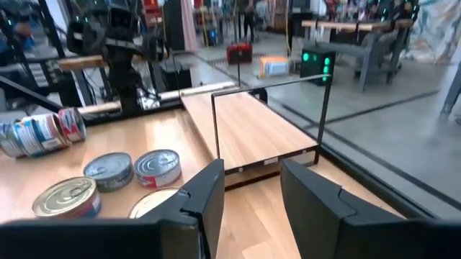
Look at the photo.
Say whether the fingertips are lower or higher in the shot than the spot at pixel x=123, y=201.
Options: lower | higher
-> higher
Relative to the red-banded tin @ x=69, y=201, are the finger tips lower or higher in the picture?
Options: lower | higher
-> higher
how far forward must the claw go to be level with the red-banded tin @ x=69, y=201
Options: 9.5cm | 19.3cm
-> 19.3cm
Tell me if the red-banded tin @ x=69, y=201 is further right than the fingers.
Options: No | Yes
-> No
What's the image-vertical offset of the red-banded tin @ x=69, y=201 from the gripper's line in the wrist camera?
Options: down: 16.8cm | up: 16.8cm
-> down: 16.8cm
